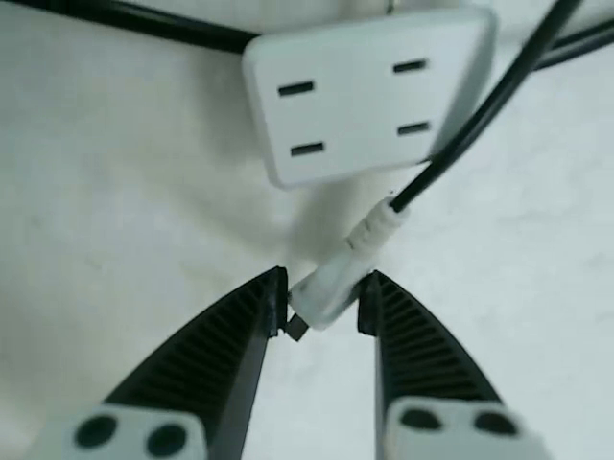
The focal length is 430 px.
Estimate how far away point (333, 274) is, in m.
0.121
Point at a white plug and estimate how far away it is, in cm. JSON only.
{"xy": [338, 276], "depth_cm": 12.1}
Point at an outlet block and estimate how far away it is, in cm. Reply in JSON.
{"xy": [369, 91], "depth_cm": 8.8}
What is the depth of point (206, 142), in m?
0.115
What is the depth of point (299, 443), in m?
0.176
